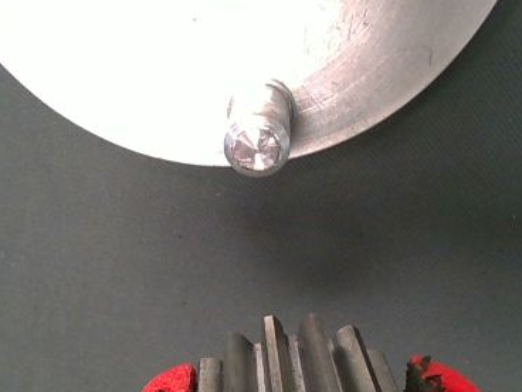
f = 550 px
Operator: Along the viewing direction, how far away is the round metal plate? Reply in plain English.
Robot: The camera is separated from the round metal plate by 5 inches.
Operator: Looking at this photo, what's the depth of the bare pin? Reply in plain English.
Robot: The depth of the bare pin is 5 inches.
